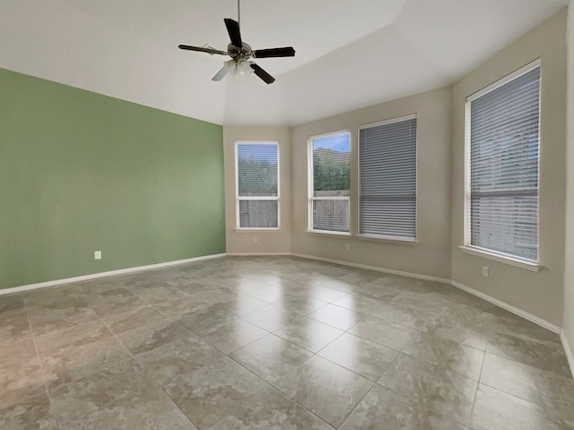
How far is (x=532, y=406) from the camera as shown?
1454 mm

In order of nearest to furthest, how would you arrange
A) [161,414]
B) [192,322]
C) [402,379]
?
[161,414], [402,379], [192,322]

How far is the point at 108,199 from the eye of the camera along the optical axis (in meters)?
4.11

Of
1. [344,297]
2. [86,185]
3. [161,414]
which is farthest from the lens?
[86,185]

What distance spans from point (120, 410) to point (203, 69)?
437 centimetres

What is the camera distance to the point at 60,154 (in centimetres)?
365

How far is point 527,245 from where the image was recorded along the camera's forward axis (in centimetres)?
257

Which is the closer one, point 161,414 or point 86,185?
point 161,414

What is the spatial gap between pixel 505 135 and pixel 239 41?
9.88 ft

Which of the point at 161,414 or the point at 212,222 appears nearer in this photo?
the point at 161,414

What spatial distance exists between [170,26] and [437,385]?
173 inches

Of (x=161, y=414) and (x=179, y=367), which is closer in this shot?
(x=161, y=414)

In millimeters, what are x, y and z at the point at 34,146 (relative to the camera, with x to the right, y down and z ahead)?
(-3492, -944, 3444)

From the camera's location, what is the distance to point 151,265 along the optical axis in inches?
180

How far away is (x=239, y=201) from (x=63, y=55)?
11.6 ft

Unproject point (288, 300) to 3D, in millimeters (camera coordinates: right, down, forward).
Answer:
(23, 1055, 3070)

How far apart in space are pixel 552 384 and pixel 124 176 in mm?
5517

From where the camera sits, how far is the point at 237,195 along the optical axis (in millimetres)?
5651

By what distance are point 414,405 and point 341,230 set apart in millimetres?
3574

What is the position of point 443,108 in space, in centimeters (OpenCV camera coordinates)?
(226, -153, 362)

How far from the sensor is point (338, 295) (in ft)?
10.6

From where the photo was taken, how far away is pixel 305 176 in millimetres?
5303

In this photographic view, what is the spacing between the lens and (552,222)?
2.28m
